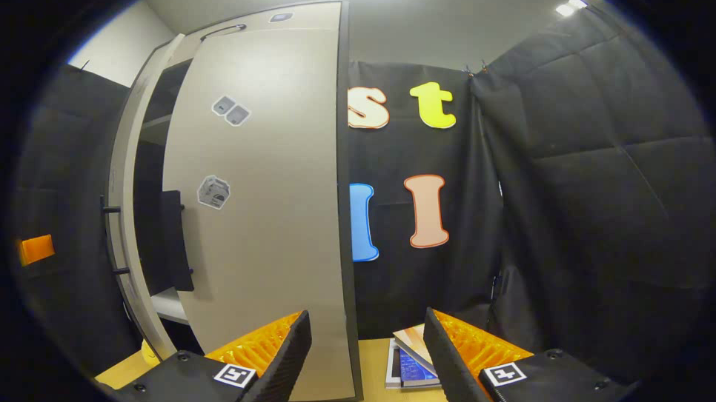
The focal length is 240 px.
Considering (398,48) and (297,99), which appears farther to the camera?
(398,48)

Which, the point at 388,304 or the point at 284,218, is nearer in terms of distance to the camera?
the point at 284,218

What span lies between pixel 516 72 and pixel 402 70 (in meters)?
0.493

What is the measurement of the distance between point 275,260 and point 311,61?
0.335 meters

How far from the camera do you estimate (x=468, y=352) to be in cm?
7.8

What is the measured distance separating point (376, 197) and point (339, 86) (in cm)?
53.1

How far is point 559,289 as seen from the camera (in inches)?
19.17

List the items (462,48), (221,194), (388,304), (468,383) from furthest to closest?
(462,48) → (388,304) → (221,194) → (468,383)

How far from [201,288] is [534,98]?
101.7 cm

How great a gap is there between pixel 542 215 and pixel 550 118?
0.355 m

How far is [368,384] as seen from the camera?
1.533 ft

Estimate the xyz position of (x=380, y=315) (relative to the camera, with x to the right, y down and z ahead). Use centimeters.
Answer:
(7.9, 46.7, 75.6)

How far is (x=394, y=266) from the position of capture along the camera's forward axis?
777 millimetres

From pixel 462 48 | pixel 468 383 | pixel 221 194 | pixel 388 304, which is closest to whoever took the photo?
pixel 468 383

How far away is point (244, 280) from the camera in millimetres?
291

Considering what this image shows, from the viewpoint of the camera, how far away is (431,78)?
0.898 meters

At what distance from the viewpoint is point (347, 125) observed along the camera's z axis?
0.301 meters

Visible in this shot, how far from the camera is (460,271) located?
2.707 feet

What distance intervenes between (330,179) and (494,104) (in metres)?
0.850

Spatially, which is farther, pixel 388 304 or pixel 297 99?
pixel 388 304

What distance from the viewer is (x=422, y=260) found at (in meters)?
0.793

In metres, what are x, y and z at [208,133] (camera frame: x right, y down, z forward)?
(-0.215, -0.114, 0.280)

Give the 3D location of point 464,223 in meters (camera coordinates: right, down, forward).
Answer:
(0.411, 0.097, 0.845)
